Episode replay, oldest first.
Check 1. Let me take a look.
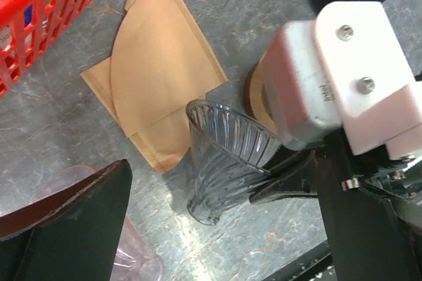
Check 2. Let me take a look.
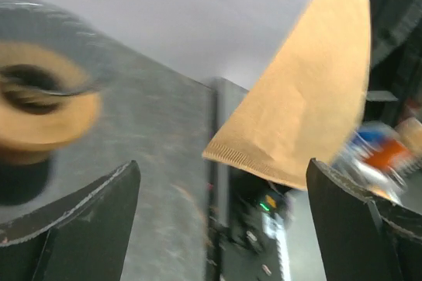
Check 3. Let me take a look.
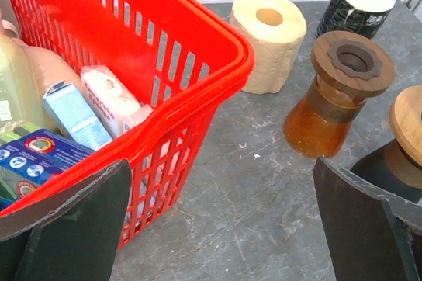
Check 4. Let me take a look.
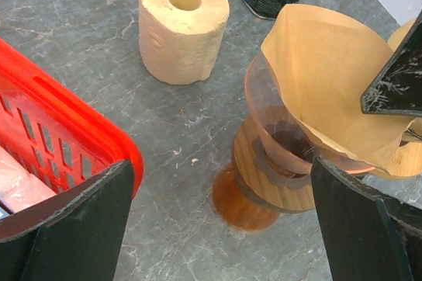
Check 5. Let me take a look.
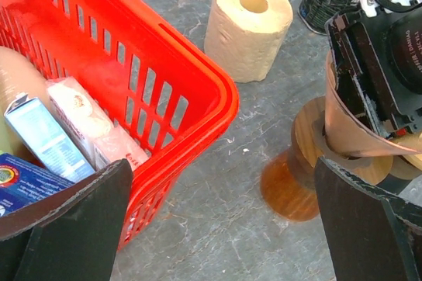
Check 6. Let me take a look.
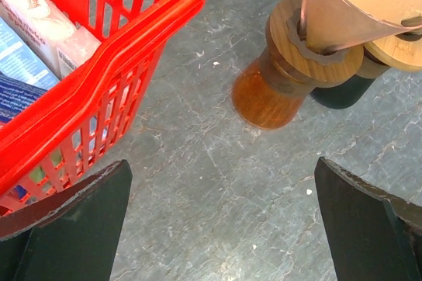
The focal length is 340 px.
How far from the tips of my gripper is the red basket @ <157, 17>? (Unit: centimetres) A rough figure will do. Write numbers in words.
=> Eight centimetres.
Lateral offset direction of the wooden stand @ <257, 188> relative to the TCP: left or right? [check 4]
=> Right.
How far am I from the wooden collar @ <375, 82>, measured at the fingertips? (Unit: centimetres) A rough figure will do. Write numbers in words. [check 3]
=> Twenty-nine centimetres.
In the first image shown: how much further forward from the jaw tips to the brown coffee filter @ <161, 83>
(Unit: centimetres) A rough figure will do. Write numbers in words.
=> Fifteen centimetres.
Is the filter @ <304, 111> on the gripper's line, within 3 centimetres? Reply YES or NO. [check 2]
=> NO.
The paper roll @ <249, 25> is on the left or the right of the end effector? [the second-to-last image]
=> Right.
